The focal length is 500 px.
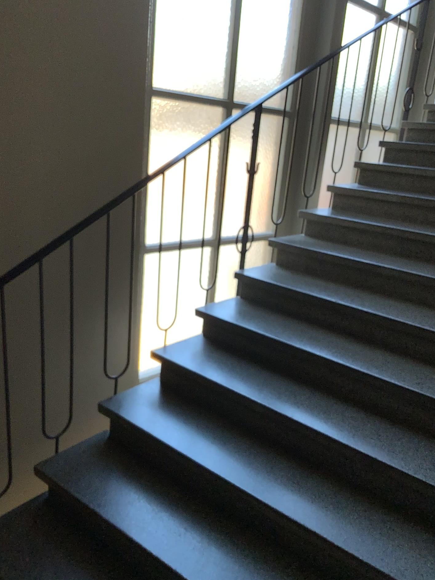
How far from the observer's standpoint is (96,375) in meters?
2.62

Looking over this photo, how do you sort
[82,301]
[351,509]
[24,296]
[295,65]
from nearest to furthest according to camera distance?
1. [351,509]
2. [24,296]
3. [82,301]
4. [295,65]

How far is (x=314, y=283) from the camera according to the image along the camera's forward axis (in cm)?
276

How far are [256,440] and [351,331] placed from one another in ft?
2.47

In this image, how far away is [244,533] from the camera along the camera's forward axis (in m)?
1.77

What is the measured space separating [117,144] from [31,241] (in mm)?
614

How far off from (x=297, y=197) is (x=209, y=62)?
1.20 m

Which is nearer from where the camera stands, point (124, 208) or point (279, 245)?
point (124, 208)

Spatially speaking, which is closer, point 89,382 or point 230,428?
point 230,428

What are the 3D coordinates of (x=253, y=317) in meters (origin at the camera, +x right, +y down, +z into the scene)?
(0.19, 0.15, 2.66)

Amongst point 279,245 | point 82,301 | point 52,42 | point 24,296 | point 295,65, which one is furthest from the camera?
point 295,65

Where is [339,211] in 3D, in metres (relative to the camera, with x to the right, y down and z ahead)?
(0.83, -0.54, 3.39)

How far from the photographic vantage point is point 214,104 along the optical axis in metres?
3.06

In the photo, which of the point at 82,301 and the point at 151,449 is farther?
the point at 82,301

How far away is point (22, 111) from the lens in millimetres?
2006

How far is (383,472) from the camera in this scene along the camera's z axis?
5.82 ft

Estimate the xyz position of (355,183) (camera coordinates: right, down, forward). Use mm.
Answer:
(976, -753, 3514)

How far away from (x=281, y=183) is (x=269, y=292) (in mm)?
1329

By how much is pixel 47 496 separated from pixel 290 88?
8.02ft

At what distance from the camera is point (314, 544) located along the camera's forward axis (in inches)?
65.1

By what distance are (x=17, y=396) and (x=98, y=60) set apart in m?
1.53

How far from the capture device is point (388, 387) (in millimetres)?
2037

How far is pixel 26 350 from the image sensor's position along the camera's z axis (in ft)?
7.24
